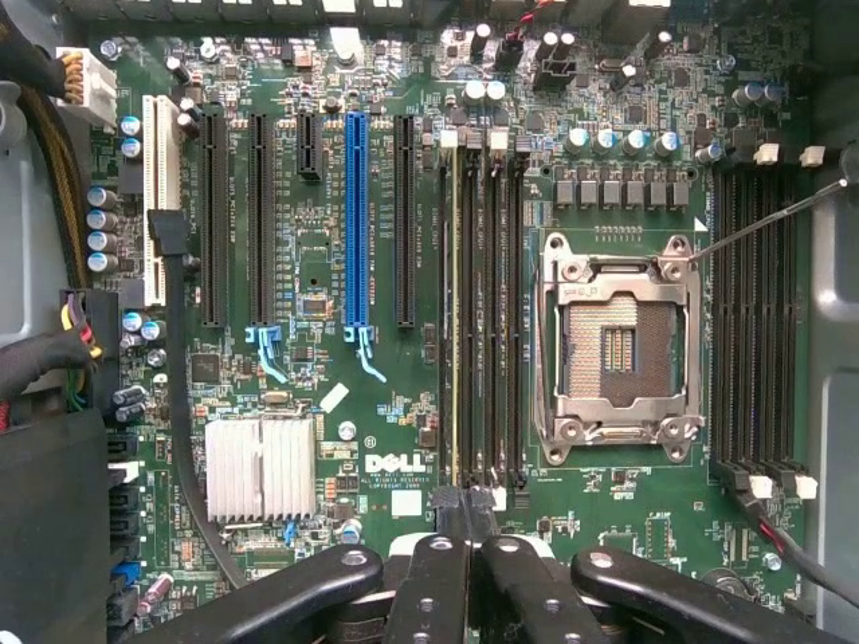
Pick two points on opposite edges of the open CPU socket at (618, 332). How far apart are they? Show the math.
Physical span ≈ 8.4 cm
Edge pixels: (618, 256), (618, 444)
Span in pixels = 444 - 256 = 188 px
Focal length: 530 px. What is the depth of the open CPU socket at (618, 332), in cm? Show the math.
Distance from the camera = focal length × physical span / span in pixels = 530 × 8.4 / 188 = 23.7 cm
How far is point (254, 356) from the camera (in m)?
0.23
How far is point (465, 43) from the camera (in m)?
0.23
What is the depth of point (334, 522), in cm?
23.5
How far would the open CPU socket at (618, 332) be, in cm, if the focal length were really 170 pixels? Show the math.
Distance from the camera = focal length × physical span / span in pixels = 170 × 8.4 / 188 = 7.6 cm
